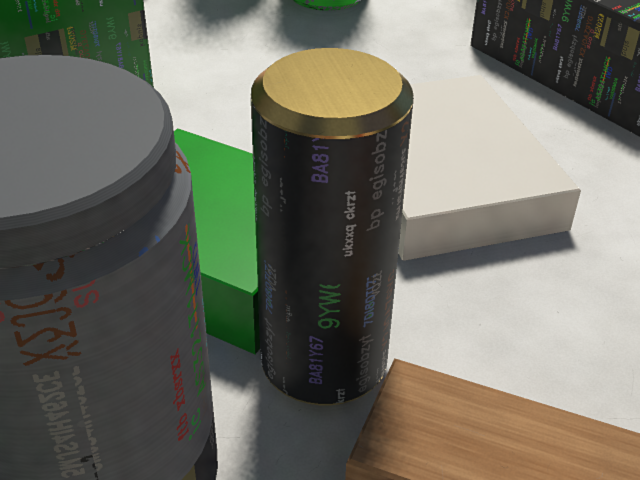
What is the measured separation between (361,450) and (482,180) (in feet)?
0.576

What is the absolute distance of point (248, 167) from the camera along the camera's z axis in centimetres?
41.1

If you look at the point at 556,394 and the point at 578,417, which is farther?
the point at 556,394

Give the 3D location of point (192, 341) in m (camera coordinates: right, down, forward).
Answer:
(-0.038, 0.030, 0.255)

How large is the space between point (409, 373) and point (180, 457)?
0.307ft

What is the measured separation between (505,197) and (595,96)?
0.478ft

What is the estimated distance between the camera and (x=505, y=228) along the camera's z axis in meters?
0.421

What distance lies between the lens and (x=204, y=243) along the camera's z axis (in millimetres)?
368

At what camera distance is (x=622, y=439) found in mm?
300

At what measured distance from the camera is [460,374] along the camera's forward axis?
14.21 inches

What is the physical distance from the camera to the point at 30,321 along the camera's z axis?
0.676 feet

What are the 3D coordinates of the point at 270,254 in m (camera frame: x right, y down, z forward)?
(-0.017, 0.005, 0.304)

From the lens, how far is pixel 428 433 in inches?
11.82

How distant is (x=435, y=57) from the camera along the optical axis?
57.4 cm

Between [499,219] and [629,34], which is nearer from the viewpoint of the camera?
[499,219]

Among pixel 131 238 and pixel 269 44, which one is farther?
pixel 269 44

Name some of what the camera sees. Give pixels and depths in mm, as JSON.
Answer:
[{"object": "box", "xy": [477, 174], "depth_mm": 426}]

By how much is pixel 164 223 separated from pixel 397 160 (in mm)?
90
